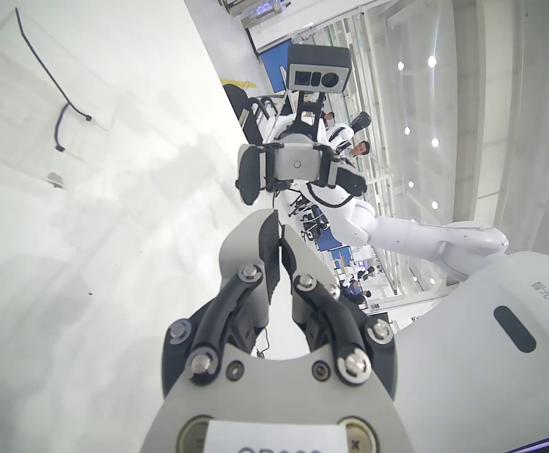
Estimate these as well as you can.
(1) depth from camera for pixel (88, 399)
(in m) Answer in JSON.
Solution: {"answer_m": 0.134}
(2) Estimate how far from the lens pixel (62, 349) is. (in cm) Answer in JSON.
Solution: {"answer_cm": 13.1}
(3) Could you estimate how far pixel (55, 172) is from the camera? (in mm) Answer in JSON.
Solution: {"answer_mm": 158}
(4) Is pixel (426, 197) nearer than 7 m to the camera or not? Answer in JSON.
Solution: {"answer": true}
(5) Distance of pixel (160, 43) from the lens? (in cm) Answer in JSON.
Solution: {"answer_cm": 34.2}
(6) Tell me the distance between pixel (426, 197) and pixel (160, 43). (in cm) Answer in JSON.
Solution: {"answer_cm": 642.8}
